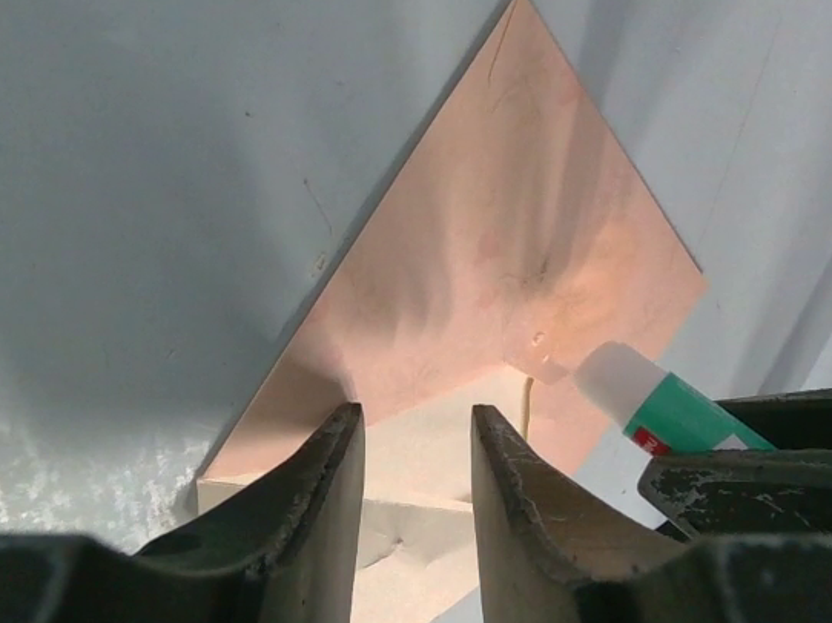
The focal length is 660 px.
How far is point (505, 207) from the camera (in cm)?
15.1
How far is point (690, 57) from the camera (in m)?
0.17
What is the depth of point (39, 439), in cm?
10.5
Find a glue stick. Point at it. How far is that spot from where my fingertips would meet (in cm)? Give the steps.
Where the fingertips would meet: at (415, 421), depth ≈ 14.9 cm
Glue stick: at (668, 416), depth ≈ 15.1 cm
Ahead = object depth - fingertip depth = 15.1 - 14.9 = 0.2 cm
Right of the fingertips ≈ 5.8 cm
Down from the fingertips ≈ -0.1 cm
Straight-line distance = sqrt(ahead^2 + right^2 + down^2) = sqrt(0.2^2 + 5.8^2 + (-0.1)^2) = 5.8 cm
